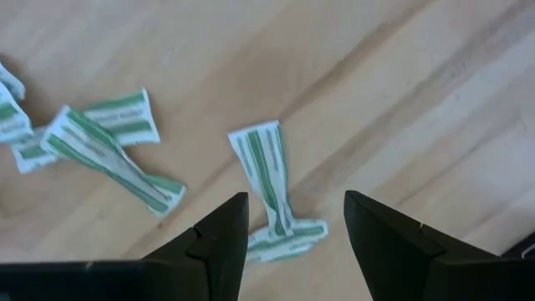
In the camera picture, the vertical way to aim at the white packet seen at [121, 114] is up.
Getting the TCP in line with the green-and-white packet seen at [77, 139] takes 126mm to the left and 8mm up.
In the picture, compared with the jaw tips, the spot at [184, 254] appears lower.
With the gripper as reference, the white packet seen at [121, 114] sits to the left.
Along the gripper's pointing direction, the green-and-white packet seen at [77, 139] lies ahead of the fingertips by 57mm.
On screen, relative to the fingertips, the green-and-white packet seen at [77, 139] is higher.
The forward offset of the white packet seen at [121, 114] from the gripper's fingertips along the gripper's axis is 63mm.
